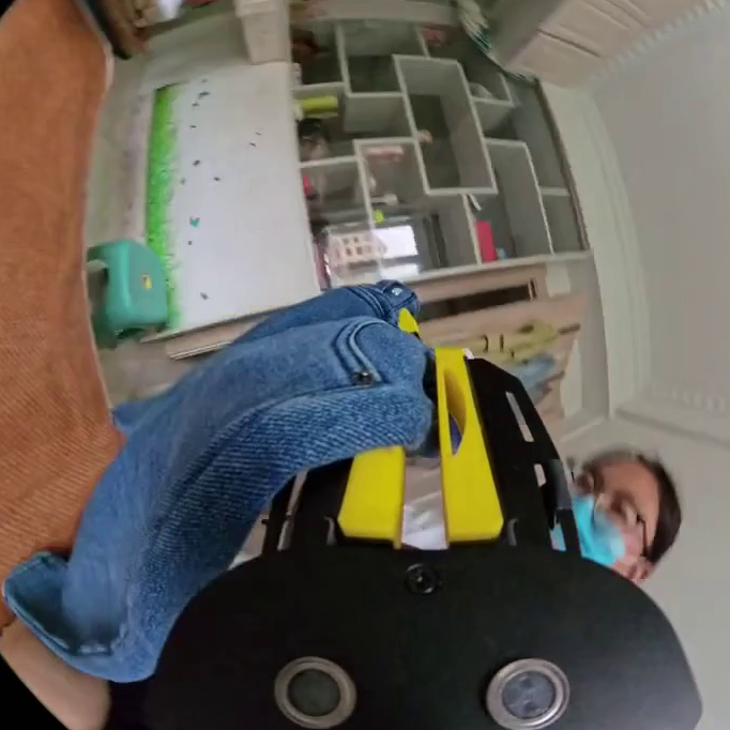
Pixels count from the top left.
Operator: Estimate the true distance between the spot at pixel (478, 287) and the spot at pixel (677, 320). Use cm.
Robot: 198
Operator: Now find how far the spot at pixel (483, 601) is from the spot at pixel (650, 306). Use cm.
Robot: 341
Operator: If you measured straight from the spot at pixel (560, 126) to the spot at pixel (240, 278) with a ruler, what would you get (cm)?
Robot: 302
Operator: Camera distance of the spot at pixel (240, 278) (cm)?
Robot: 177
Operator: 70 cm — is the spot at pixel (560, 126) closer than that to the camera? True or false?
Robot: false
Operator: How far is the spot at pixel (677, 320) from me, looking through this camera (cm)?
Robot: 172
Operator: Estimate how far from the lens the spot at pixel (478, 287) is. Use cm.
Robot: 212
